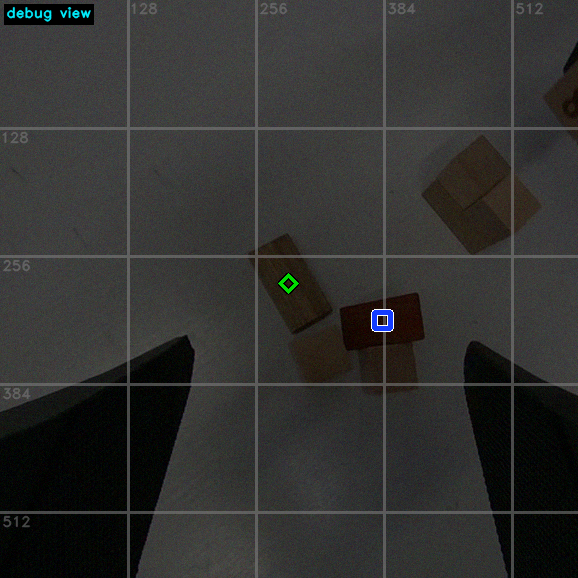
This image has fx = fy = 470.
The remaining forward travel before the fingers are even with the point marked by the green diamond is 11.8 centimetres.
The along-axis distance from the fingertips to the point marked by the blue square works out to 9.9 centimetres.
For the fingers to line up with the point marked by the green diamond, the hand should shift 3.2 centimetres to the left.
